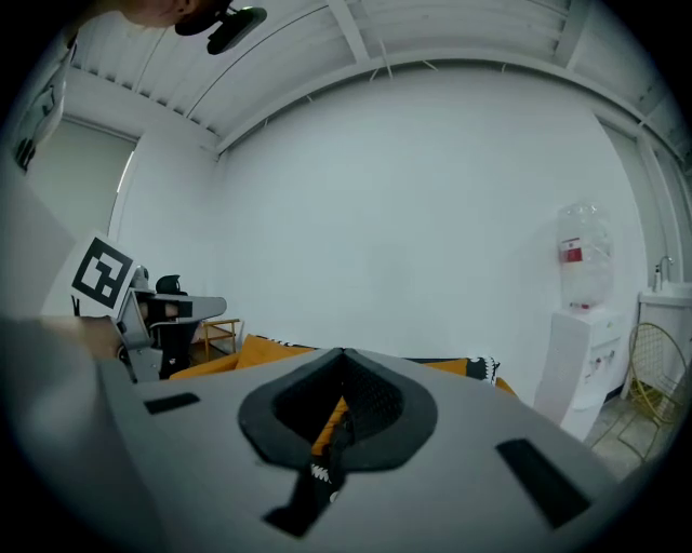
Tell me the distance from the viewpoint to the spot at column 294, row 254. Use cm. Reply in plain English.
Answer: Maybe 102.4 centimeters.
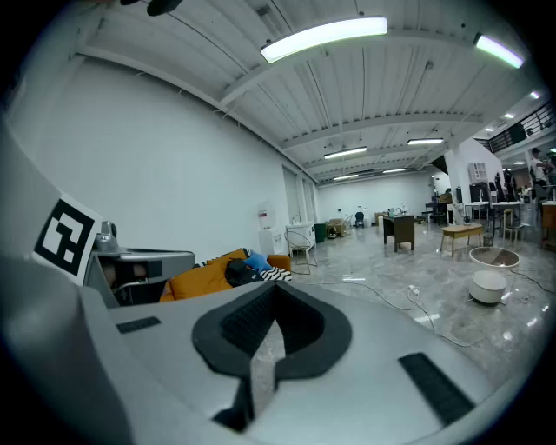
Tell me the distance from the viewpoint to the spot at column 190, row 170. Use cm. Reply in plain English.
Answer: Maybe 125.2 centimeters.
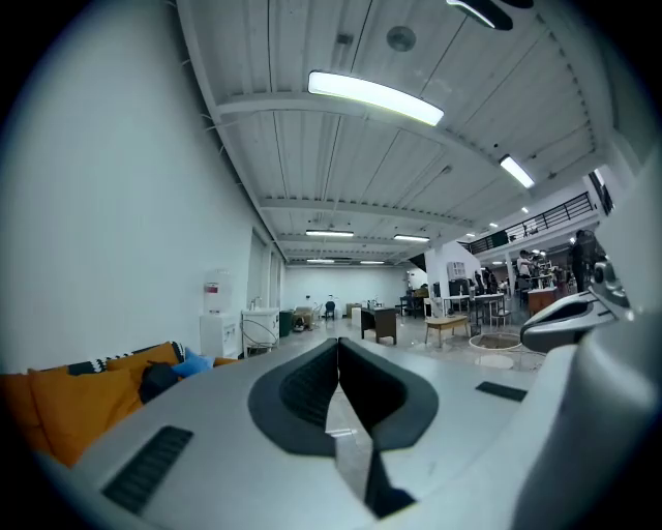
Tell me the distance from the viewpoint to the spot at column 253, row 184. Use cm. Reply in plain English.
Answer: Maybe 227.6 centimeters.
